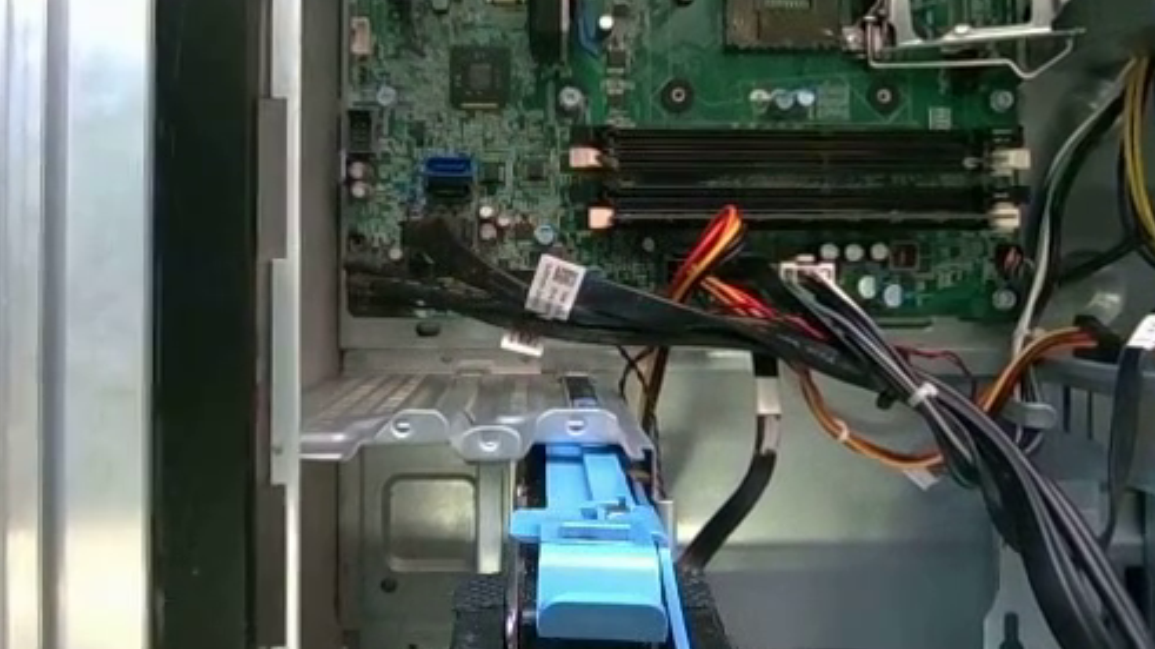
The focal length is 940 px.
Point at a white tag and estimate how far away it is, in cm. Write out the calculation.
Position in the image: (558, 278)
Opposite edges: (546, 315), (564, 261)
Size in pixels = sqrt((564 - 546)^2 + (315 - 261)^2) = 57 px
Physical size: about 1.6 cm
Distance = focal length * physical size / size in pixels = 940 * 1.6 / 57 = 26.4 cm
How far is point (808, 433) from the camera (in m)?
0.351
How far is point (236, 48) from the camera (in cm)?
17.9
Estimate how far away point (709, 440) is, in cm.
35.0
